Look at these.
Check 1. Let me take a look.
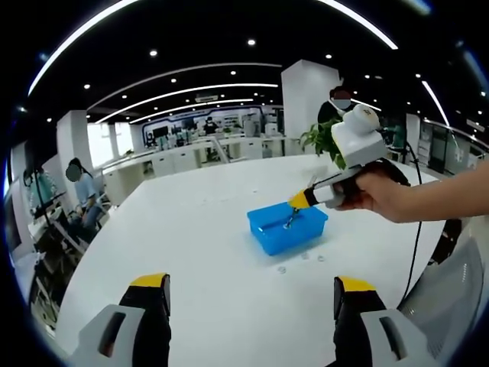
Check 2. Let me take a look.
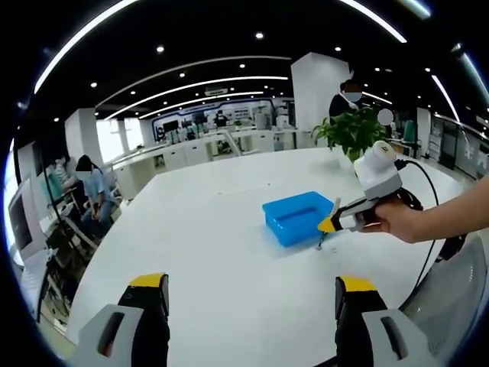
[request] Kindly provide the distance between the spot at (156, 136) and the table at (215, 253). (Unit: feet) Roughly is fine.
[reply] 20 ft.
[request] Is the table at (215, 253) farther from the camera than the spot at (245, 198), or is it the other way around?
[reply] The spot at (245, 198).
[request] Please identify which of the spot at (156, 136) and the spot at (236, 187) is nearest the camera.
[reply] The spot at (236, 187).
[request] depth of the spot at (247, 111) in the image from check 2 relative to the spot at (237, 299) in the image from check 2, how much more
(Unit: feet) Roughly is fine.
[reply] 15 ft.
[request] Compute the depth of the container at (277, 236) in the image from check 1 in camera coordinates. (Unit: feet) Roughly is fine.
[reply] 1 ft.
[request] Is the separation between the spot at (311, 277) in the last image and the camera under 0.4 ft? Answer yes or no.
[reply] No.
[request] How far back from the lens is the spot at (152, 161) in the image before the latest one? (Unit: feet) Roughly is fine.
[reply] 8 ft.
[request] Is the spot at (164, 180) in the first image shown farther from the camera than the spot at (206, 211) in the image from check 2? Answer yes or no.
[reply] Yes.
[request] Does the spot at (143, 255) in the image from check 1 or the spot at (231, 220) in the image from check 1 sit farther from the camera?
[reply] The spot at (231, 220) in the image from check 1.
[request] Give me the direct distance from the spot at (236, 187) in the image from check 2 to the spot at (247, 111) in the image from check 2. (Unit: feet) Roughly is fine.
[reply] 17 ft.
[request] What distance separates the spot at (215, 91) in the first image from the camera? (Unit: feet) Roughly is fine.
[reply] 14 ft.
